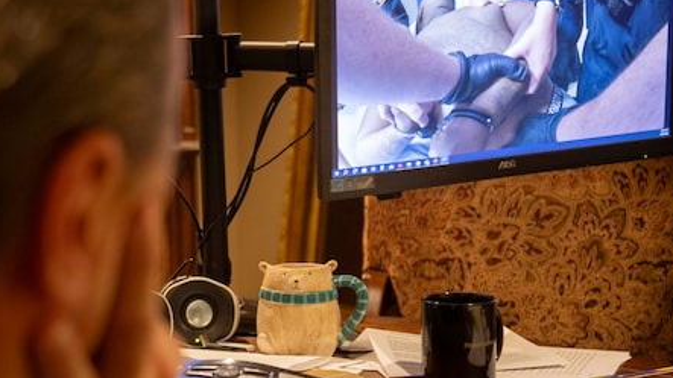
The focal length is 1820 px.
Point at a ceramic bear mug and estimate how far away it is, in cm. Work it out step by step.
Position in the image: (306, 308)
Opposite edges: (257, 315), (366, 301)
Span in the image = sqrt((366 - 257)**2 + (315 - 301)**2) = 110 px
Real span ~ 13.0 cm
Depth = focal length * real span / span in the image = 1820 * 13.0 / 110 = 215.1 cm
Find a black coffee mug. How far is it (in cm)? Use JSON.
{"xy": [461, 340], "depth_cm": 194.7}
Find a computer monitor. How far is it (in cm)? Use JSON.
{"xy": [497, 8], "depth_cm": 214.6}
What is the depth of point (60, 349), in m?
1.21
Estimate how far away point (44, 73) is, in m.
1.15
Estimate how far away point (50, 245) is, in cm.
116.4
